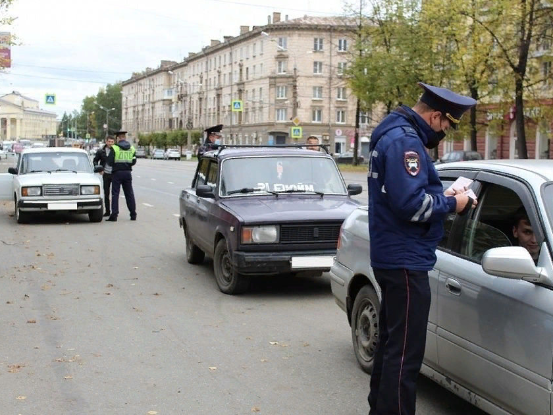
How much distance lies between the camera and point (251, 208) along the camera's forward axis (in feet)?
30.9

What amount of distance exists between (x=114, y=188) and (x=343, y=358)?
12297mm

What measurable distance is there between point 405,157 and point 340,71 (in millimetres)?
45346

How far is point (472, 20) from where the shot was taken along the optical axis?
40.3 meters

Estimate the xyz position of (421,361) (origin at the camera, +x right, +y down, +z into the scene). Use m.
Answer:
(0.76, 0.81, 4.41)

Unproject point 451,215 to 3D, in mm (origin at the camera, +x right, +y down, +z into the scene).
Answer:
(1102, 52, 5280)

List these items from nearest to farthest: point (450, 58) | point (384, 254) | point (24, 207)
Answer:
point (384, 254)
point (24, 207)
point (450, 58)

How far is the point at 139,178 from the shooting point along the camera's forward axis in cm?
4227

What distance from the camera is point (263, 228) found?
8980 millimetres

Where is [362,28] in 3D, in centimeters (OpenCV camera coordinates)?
(510, -1060, 4992)

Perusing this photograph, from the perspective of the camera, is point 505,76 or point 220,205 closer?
point 220,205

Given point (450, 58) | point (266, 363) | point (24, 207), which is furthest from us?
point (450, 58)

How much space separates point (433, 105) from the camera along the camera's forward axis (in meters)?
4.32

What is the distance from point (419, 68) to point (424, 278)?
127 feet

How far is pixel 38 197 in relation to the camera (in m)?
17.7

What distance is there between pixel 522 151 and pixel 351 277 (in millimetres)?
31020

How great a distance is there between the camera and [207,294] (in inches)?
377

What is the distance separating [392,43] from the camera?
44344 mm

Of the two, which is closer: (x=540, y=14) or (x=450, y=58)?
(x=540, y=14)

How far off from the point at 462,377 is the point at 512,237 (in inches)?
33.6

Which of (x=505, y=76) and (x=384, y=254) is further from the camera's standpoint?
(x=505, y=76)

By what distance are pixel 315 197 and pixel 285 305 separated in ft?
5.50

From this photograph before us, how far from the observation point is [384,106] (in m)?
54.6
